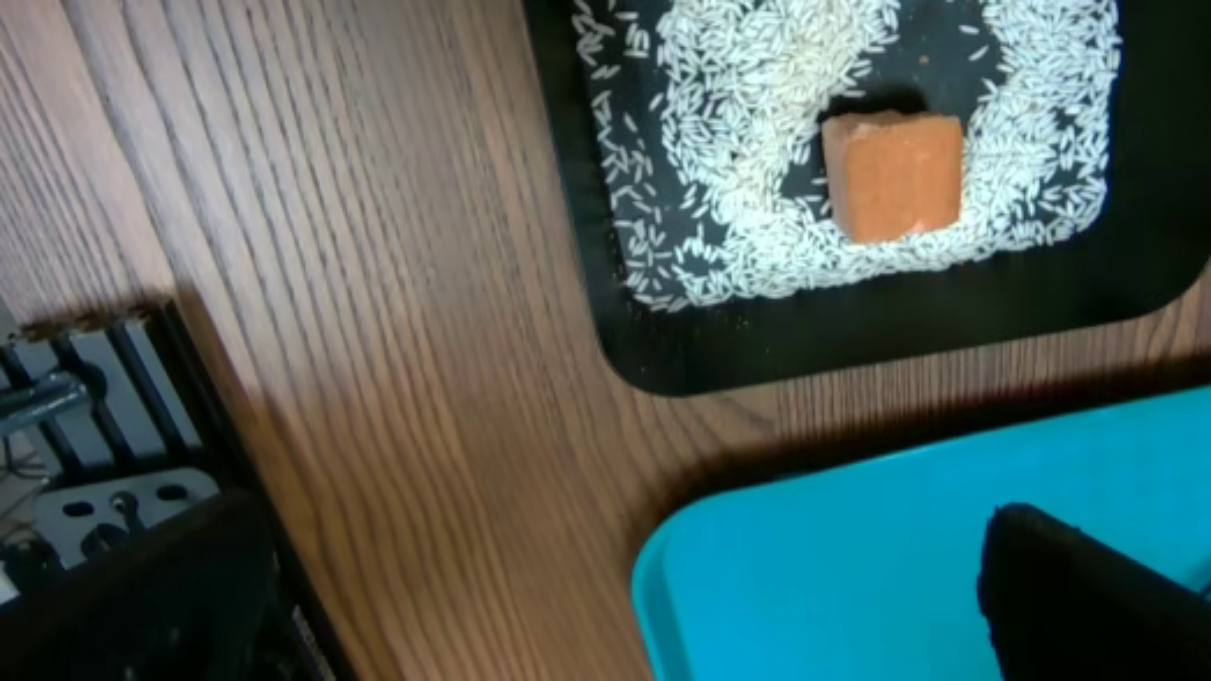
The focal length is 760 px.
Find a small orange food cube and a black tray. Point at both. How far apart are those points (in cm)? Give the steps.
Small orange food cube: at (894, 156), depth ≈ 22.3 cm
Black tray: at (1096, 279), depth ≈ 26.3 cm
Offset across the image ≈ 9.3 cm
Depth offset = 26.3 − 22.3 = 4.0 cm
Straight-line distance = √(offset across the image² + depth offset²) = √(9.3² + 4.0²) = 10.1 cm
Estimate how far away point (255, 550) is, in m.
0.09
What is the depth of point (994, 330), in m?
0.26
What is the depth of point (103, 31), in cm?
22.5
